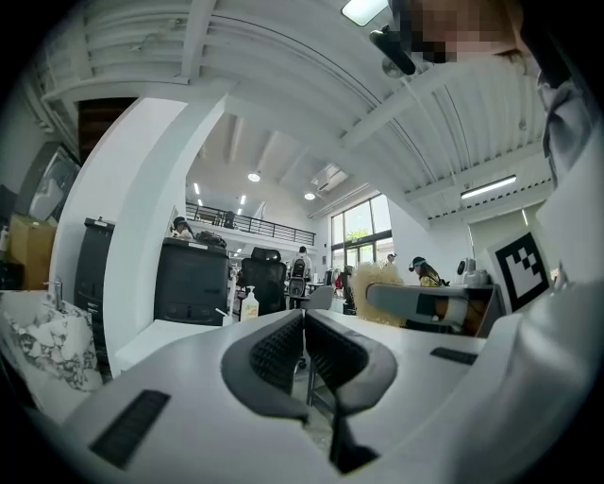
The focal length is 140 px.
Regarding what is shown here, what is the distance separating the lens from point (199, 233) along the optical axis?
106.1cm

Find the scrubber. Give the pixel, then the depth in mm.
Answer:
(381, 289), 134 mm

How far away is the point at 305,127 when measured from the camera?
133.8 centimetres

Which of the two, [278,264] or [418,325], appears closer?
[418,325]

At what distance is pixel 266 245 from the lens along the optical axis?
6476mm

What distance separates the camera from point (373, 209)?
18.445 ft

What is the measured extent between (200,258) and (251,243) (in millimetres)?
5448

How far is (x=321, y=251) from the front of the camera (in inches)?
299.86

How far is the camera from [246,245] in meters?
6.209

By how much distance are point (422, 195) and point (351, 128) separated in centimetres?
204.3

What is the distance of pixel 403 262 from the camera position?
4.046 m

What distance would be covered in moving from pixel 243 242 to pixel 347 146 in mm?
5560

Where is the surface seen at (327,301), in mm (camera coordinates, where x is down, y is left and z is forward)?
(686, -277, 1513)

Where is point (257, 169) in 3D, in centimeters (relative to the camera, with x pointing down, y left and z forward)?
(-318.4, 208.2, 585.0)

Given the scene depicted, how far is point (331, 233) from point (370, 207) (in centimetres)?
254.9

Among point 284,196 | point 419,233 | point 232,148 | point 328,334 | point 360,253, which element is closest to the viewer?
point 328,334

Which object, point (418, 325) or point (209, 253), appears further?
point (209, 253)

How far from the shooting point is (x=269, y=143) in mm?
4448
